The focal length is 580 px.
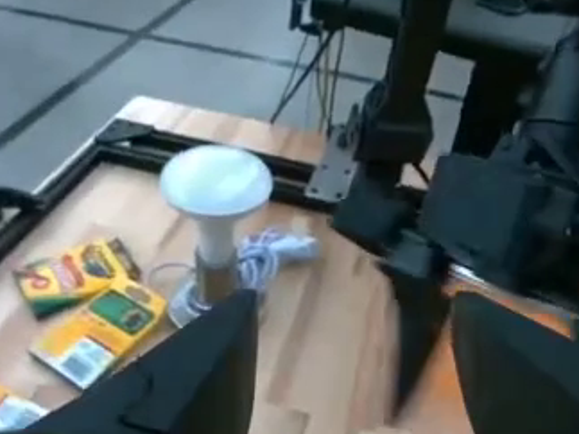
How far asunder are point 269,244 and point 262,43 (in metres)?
2.754

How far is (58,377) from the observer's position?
51.9cm

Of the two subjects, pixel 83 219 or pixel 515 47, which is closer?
pixel 83 219

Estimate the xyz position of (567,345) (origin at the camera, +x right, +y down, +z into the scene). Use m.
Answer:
(0.039, 0.018, 0.081)

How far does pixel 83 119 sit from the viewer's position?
244.0cm

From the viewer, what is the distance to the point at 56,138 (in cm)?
230.6

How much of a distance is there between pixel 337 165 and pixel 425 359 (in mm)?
509

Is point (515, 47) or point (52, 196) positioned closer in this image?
point (52, 196)

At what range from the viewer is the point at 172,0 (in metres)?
3.563

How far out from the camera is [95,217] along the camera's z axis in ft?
2.265

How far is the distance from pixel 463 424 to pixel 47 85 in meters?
2.579

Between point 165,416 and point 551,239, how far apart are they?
190mm

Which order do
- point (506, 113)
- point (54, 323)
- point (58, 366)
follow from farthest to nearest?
point (506, 113), point (54, 323), point (58, 366)

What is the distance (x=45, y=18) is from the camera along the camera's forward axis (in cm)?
320.7

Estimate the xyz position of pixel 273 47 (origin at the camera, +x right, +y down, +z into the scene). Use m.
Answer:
(-0.087, -0.922, 3.158)

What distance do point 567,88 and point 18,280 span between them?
0.534 meters

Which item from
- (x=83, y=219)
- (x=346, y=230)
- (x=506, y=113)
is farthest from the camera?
(x=506, y=113)

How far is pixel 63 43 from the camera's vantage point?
9.740 feet

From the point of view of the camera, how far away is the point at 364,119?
2.118ft

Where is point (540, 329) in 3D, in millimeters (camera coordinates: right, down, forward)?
(38, 17, 86)

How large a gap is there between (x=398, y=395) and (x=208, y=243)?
0.269m

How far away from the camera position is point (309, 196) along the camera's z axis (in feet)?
2.382

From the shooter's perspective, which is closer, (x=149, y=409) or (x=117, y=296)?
(x=149, y=409)
